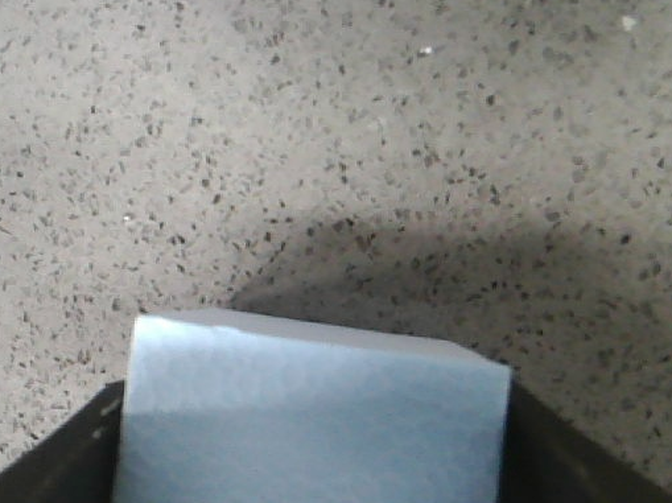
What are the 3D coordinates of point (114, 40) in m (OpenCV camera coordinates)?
(-0.059, -0.056, 0.171)

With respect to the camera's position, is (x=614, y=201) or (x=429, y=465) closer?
(x=429, y=465)

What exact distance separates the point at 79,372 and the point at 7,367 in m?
0.021

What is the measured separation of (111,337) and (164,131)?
5.6 cm

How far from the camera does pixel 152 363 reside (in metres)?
0.094

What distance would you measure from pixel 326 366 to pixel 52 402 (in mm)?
110

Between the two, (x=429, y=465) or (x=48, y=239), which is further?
(x=48, y=239)

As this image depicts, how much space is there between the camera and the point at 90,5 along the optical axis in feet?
0.564

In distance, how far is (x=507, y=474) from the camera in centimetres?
10.2

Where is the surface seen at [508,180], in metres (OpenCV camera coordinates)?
(0.042, -0.017, 0.161)

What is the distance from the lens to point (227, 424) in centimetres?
9.3

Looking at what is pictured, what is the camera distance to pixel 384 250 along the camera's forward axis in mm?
164

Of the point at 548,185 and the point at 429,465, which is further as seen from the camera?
the point at 548,185

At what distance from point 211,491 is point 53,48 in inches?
5.25

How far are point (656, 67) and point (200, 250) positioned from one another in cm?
12.0

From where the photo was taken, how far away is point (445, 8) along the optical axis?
163mm

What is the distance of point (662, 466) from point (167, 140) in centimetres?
14.5

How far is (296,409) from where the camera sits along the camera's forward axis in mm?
93

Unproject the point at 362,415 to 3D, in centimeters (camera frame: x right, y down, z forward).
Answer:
(0.4, 2.3, 9.3)

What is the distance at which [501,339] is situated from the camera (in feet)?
0.528

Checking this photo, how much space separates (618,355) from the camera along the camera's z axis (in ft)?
0.520
